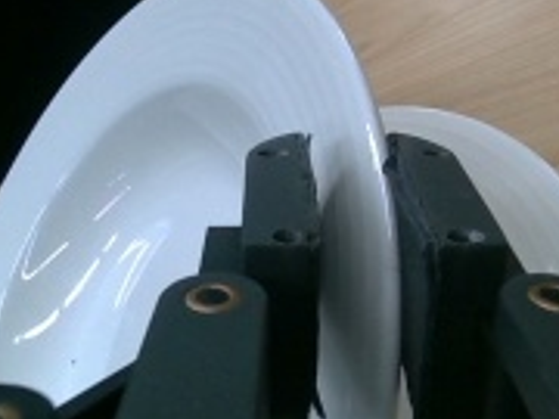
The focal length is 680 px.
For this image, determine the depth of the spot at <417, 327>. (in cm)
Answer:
8.2cm
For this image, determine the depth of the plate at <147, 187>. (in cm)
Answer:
21.4cm
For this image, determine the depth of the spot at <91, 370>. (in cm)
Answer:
21.3cm
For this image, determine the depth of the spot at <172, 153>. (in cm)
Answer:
20.5cm
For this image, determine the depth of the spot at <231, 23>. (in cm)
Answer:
17.0cm
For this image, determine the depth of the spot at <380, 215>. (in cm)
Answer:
9.2cm
